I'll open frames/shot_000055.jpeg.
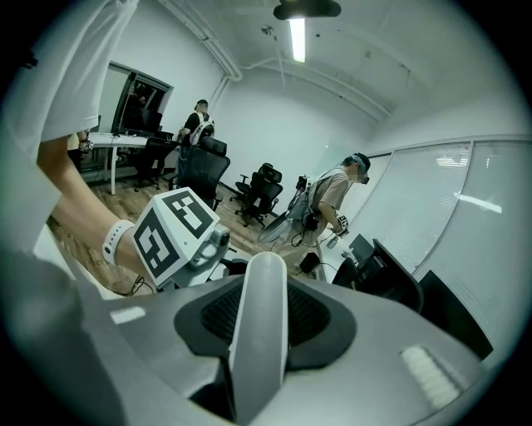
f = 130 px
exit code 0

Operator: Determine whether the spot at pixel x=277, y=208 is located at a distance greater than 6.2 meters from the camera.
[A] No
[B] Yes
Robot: [A]
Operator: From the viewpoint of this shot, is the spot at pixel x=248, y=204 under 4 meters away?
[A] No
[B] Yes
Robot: [B]
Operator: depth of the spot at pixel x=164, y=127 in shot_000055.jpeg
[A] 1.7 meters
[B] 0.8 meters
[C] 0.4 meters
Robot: [A]
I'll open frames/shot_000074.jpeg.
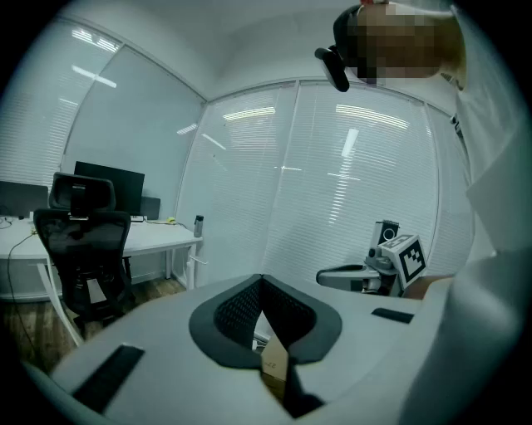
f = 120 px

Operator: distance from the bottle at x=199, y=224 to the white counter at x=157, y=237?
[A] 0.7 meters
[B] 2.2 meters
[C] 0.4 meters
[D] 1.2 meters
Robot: [C]
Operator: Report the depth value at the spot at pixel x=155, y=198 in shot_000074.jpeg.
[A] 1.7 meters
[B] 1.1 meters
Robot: [B]
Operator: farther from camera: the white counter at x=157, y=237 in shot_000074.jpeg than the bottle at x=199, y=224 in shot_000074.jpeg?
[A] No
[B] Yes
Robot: [A]
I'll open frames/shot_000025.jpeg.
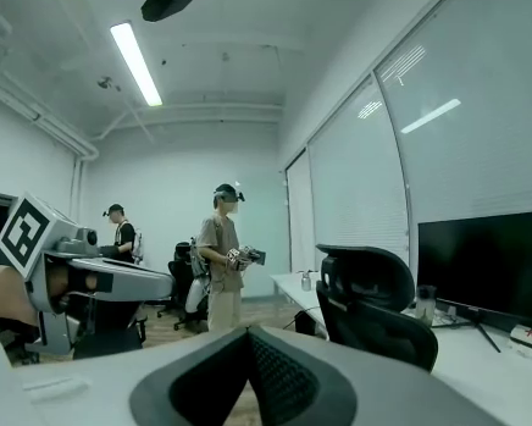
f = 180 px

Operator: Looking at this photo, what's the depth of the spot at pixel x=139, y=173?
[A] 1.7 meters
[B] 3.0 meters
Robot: [B]
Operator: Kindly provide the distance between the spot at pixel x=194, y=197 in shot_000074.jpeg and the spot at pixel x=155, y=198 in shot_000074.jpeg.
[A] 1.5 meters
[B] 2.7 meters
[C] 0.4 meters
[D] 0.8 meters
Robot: [C]
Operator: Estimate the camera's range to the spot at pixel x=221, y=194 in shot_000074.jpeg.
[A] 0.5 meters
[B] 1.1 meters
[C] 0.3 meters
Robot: [B]
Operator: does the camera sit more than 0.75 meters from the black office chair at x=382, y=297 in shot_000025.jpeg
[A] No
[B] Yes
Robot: [A]
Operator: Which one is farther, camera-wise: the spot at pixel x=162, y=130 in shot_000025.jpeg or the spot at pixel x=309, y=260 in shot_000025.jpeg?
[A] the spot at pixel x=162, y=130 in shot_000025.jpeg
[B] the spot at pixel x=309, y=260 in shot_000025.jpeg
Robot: [A]
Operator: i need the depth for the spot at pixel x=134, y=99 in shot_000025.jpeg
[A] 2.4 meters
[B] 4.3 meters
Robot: [A]
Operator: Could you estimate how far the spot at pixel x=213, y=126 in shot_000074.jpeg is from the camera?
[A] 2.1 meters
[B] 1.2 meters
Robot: [B]
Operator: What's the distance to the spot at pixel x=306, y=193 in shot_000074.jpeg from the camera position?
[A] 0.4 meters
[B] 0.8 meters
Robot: [B]
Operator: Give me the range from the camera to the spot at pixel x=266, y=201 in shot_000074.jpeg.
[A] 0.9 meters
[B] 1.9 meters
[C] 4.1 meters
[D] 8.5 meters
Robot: [A]
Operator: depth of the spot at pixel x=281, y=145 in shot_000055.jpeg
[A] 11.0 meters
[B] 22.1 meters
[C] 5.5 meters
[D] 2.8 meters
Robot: [D]
